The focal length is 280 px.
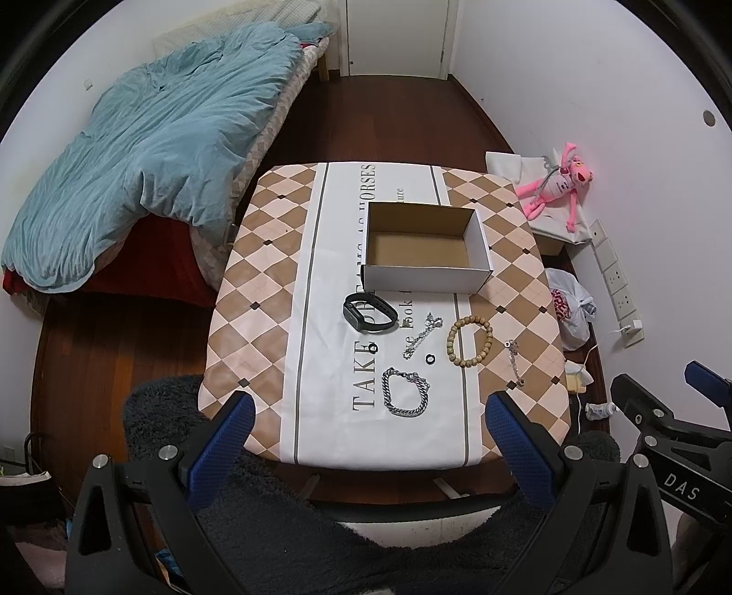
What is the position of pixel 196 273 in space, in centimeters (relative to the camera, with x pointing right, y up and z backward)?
(-40.6, 9.1, -57.1)

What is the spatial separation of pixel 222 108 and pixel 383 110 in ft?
4.49

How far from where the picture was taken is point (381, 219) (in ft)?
1.46

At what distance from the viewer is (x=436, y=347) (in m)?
0.39

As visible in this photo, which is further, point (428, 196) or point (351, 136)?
point (351, 136)

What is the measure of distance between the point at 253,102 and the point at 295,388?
2.382 ft

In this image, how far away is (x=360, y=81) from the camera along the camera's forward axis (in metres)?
1.74

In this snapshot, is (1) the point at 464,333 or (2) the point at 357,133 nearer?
(1) the point at 464,333

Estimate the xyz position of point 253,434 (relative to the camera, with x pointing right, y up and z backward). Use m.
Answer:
(-0.156, -0.168, -0.336)

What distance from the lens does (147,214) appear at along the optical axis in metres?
0.43

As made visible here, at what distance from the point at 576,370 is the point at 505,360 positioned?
1.836 feet

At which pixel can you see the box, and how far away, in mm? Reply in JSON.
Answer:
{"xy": [426, 245], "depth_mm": 461}

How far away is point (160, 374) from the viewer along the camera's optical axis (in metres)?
0.80

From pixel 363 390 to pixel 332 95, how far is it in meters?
2.10

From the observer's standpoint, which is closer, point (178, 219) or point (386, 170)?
point (178, 219)

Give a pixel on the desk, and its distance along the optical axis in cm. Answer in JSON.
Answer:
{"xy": [256, 284], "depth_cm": 43.1}

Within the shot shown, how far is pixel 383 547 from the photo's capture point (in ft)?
0.91

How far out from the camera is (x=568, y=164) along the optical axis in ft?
2.34

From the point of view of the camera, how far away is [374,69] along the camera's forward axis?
1767mm

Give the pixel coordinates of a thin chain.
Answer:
(421, 334)

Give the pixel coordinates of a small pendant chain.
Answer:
(515,362)
